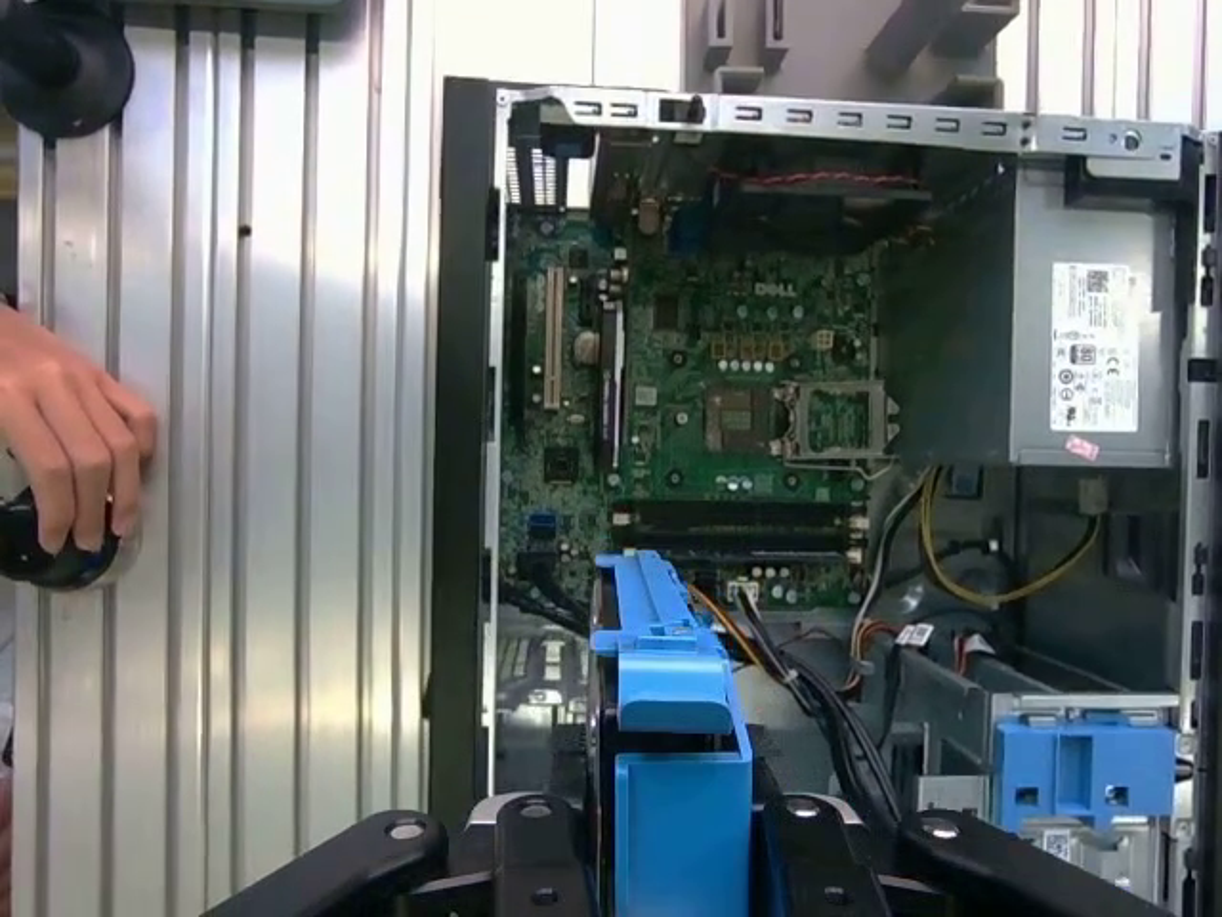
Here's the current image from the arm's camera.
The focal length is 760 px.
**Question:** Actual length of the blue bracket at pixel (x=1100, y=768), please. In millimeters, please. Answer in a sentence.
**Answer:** The length of the blue bracket at pixel (x=1100, y=768) is about 80 millimeters.

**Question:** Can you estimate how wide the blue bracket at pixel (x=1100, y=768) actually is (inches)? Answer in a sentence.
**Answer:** Measured across, the blue bracket at pixel (x=1100, y=768) comes to 1.8 inches.

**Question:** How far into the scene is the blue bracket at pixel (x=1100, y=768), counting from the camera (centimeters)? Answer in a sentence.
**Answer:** From the lens, the blue bracket at pixel (x=1100, y=768) is about 33.5 centimeters away.

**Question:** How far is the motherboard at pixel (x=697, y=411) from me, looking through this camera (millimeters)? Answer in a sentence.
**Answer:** The range from the camera to the motherboard at pixel (x=697, y=411) is 484 millimeters.

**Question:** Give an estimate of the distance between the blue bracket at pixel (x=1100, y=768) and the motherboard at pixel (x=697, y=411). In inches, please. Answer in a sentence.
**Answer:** The direct distance between the blue bracket at pixel (x=1100, y=768) and the motherboard at pixel (x=697, y=411) works out to 11.0 inches.

